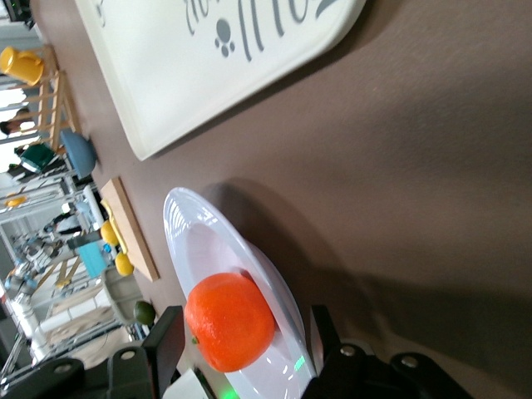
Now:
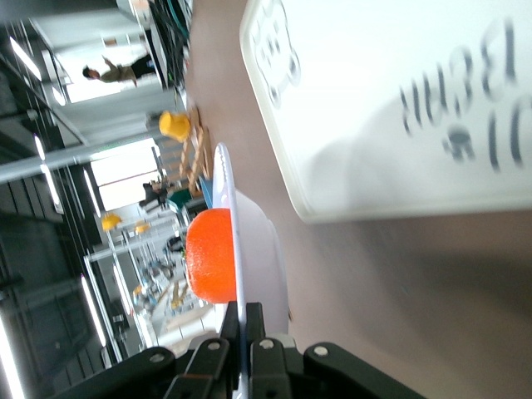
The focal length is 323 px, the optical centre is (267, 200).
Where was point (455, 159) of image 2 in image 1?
[223, 53]
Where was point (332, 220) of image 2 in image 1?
[164, 155]
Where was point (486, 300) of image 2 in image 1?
[265, 207]
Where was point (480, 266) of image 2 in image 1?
[257, 172]
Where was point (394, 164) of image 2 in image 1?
[189, 73]
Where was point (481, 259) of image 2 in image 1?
[256, 165]
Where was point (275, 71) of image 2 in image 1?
out of view
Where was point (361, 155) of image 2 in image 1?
[167, 69]
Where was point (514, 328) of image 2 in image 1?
[282, 230]
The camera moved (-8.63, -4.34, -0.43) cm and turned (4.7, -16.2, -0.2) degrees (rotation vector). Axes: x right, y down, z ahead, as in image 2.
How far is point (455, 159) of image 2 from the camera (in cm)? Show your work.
In image 1: (223, 53)
Lens distortion: small
Without the rotation = (223, 53) rotated by (-4.7, 16.2, 0.2) degrees = (315, 84)
Shift in x = 315 - 455 = -140 px
Pixels from centre = 315 - 267 = 48 px
Depth = (focal length * move right - pixels from centre * move ahead) / shift = (323 * (-8.63) - 48 * (-0.43)) / (-140) = (-2787.49 - (-20.64)) / (-140) = -2766.85 / (-140) = 19.8 cm
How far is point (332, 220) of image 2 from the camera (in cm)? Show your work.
In image 1: (164, 155)
Lens distortion: small
Without the rotation = (164, 155) rotated by (-4.7, 16.2, 0.2) degrees = (259, 183)
Shift in x = 259 - 332 = -73 px
Pixels from centre = 259 - 267 = -8 px
Depth = (focal length * move right - pixels from centre * move ahead) / shift = (323 * (-8.63) - (-8) * (-0.43)) / (-73) = (-2787.49 - 3.44) / (-73) = -2790.93 / (-73) = 38.2 cm
